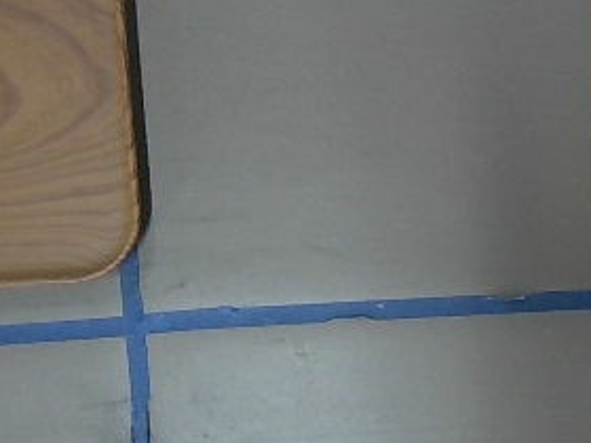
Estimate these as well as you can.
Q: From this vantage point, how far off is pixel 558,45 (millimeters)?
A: Roughly 476 mm.
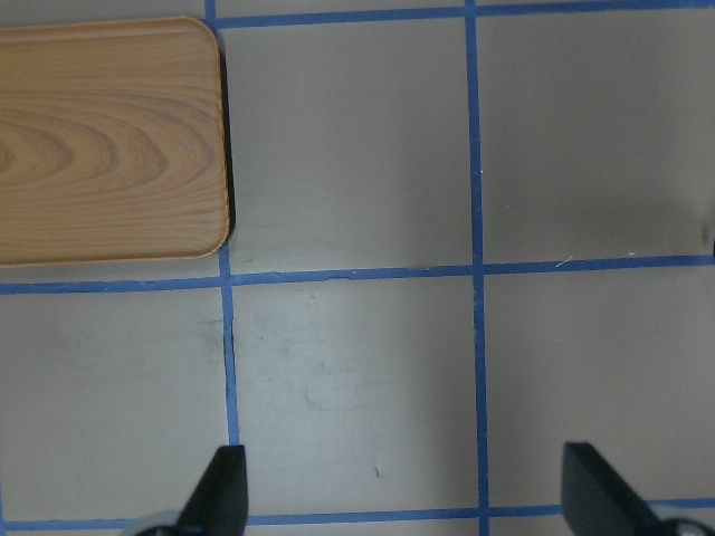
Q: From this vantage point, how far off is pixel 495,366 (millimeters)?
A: Roughly 499 mm.
